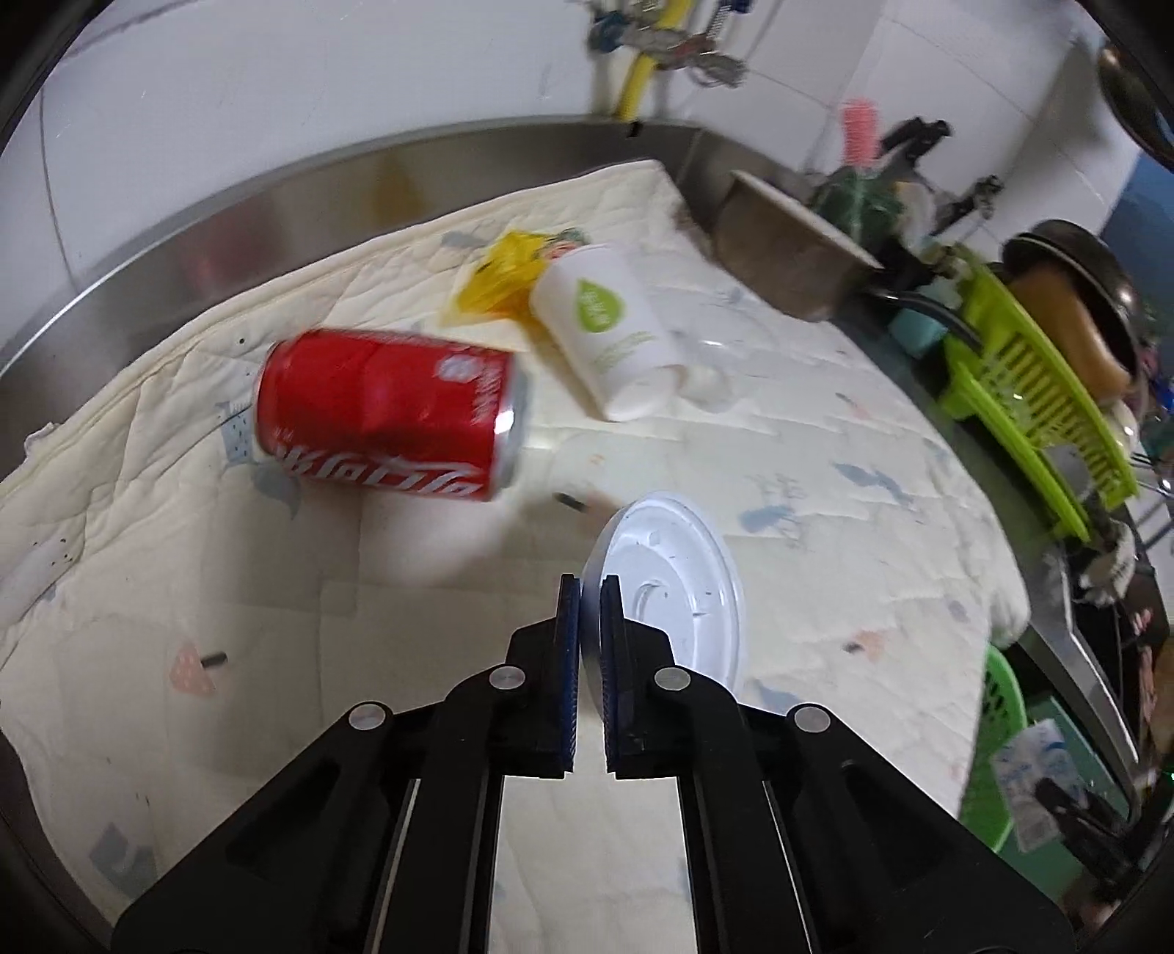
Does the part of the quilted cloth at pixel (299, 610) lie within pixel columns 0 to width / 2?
Yes.
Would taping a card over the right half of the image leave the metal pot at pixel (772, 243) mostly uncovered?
No.
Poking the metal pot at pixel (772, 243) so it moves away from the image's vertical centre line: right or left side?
Left.
